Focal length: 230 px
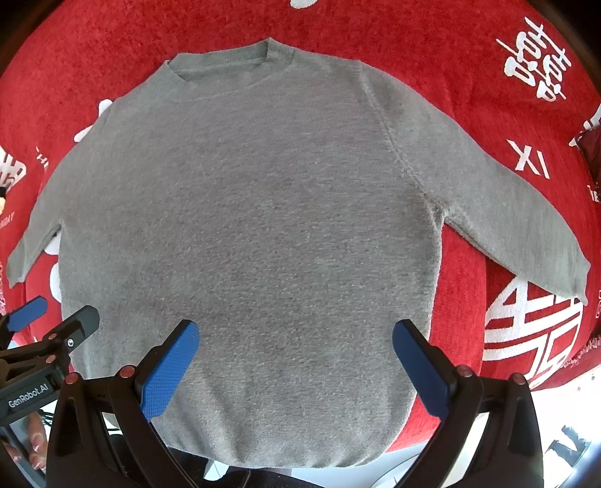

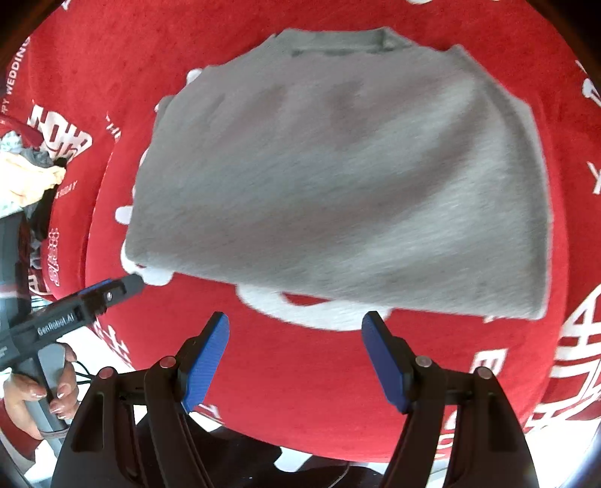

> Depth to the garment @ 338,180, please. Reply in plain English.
Somewhere near 153 mm.
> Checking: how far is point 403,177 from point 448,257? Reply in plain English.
Roughly 64 mm in a straight line.
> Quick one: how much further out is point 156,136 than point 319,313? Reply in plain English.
38 mm more distance.
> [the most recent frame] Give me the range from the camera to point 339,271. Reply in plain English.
150 mm or so.
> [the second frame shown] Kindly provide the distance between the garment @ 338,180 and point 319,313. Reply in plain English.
Somewhere around 97 mm.
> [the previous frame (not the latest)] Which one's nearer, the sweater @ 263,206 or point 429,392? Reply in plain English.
Point 429,392, by the look of it.
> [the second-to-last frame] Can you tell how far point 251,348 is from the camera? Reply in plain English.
It's about 133 mm away.
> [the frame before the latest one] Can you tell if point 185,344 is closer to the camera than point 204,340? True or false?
True
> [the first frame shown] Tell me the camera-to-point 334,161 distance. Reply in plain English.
146 mm or so.
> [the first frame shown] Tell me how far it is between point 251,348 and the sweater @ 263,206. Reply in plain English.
It's about 89 mm.
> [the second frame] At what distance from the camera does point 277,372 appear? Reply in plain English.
Somewhere near 181 mm.
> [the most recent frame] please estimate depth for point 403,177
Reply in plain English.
The camera is 143 mm from point 403,177.
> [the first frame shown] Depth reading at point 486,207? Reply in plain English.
I'd say 150 mm.
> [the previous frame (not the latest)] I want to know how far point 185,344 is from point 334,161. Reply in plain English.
Around 141 mm.
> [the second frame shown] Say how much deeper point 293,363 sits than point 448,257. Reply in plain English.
Point 293,363 is farther by 43 mm.
